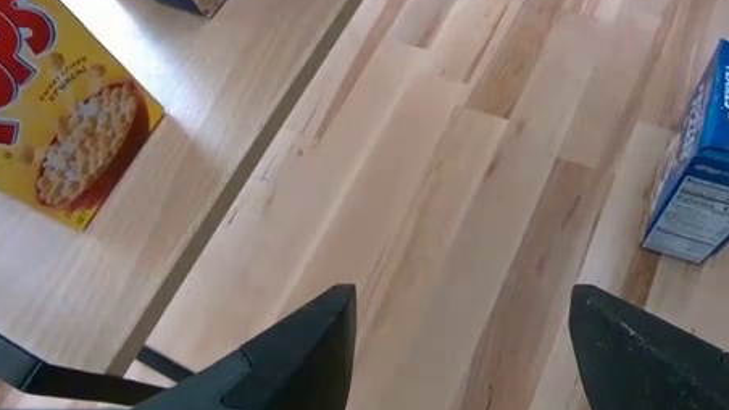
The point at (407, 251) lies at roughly 37.0 centimetres from the camera.
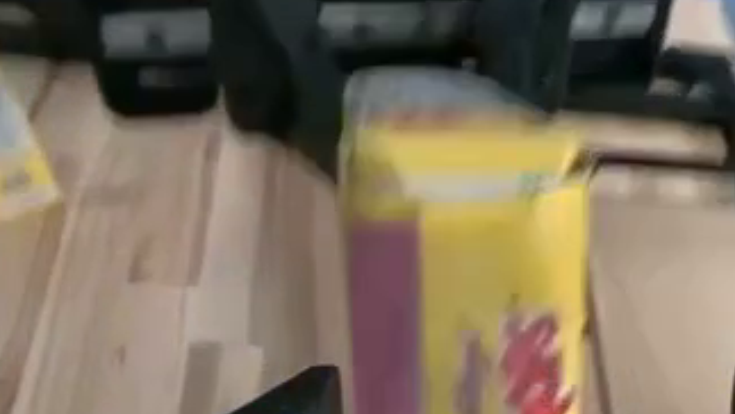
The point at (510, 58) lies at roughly 19.3 centimetres from the camera.
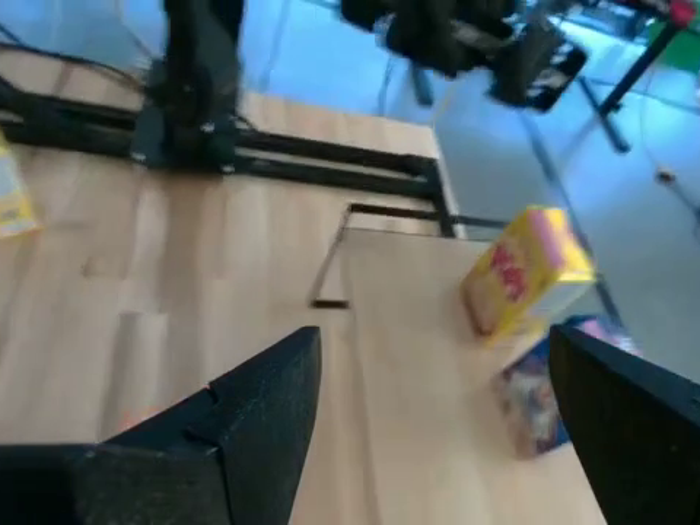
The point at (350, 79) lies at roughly 230.4 centimetres from the camera.
